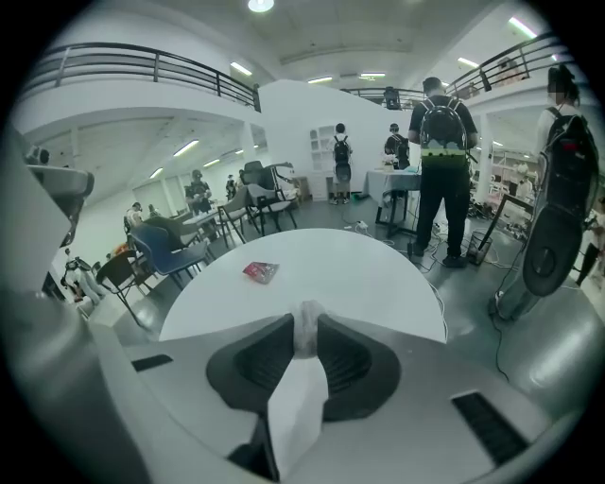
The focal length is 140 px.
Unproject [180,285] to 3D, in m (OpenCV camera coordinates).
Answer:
(-1.055, 0.359, 0.958)

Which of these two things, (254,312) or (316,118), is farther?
(316,118)

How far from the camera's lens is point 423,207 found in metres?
1.085

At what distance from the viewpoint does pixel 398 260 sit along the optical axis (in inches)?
11.31

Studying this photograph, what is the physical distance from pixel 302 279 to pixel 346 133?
4.319 metres

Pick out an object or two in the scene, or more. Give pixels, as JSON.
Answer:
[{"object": "crumpled white wad", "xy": [305, 327]}]

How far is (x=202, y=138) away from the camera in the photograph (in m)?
3.289

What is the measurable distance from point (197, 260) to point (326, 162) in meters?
3.906

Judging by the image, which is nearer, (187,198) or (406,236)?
(406,236)

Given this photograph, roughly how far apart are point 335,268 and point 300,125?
14.799 feet

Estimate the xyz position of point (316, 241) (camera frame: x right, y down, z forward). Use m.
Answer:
(0.033, -0.006, 0.403)

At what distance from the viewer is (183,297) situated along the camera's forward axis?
0.267 metres

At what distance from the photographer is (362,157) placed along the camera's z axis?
3.410 metres

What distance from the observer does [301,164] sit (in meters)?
3.857

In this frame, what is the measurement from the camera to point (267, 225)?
2650mm

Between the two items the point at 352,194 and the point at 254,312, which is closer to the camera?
the point at 254,312

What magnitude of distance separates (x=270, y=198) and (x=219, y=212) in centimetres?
78.0

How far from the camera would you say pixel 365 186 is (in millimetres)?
1853
